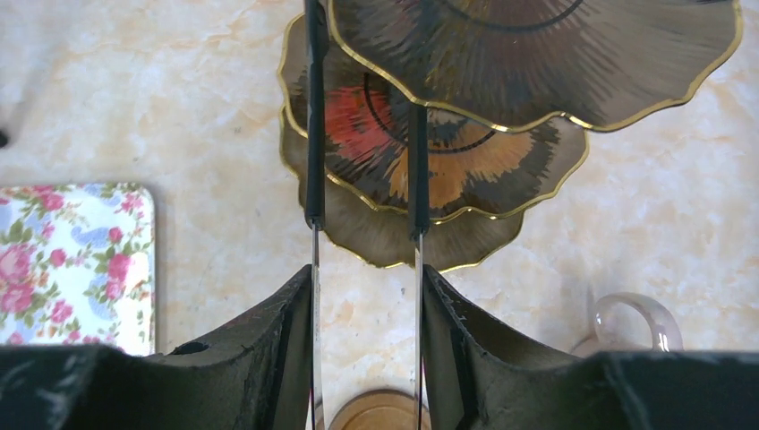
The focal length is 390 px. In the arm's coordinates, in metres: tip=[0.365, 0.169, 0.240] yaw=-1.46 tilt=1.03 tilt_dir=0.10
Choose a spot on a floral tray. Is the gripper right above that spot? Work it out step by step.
Floral tray: at (77, 228)
Where the gripper would land: (366, 277)
Error right in the image ~ -0.270 m
Error up in the image ~ 0.042 m
Image right, in the arm's axes = (cos(yaw), sin(yaw)) = (cos(-1.46), sin(-1.46)) = (0.111, -0.994)
Image up, in the arm's axes = (-sin(yaw), cos(yaw)) = (0.994, 0.111)
Move = error right * image right + error up * image up = -0.270 * (0.111, -0.994) + 0.042 * (0.994, 0.111) = (0.012, 0.273) m
Target = tip + move = (0.365, 0.169) + (0.012, 0.273) = (0.377, 0.442) m
Distance to move = sqrt(0.012**2 + 0.273**2) = 0.273 m
Lined up (within 0.02 m)? 0.273 >= 0.02, so no
